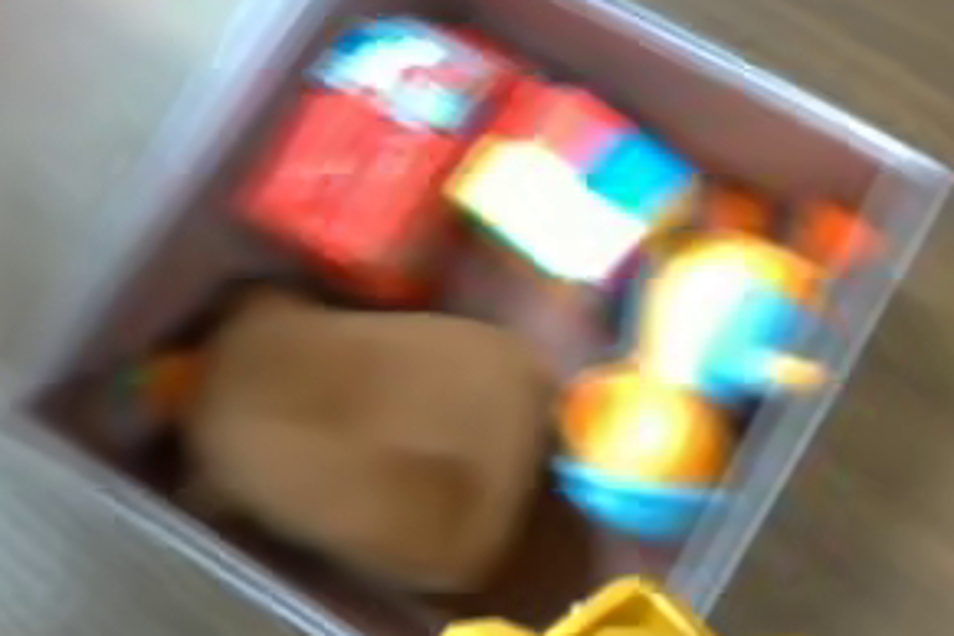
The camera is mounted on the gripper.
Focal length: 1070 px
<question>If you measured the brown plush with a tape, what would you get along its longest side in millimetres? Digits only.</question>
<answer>101</answer>
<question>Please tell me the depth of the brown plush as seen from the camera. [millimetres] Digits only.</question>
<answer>299</answer>
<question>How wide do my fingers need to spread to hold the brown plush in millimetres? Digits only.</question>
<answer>71</answer>
